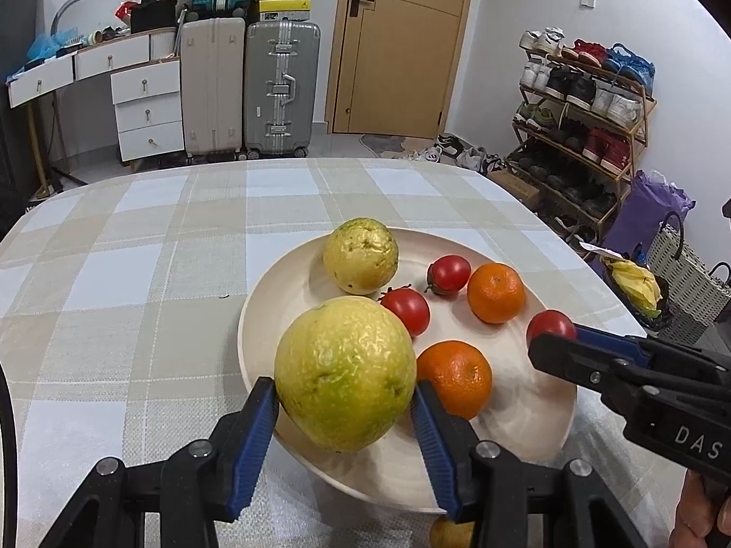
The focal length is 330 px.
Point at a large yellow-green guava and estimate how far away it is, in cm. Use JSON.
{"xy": [346, 371], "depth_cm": 9.7}
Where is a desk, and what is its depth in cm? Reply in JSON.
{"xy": [140, 265], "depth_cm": 22.3}
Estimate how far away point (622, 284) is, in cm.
57.3
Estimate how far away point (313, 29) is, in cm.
112.0
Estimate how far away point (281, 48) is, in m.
1.15
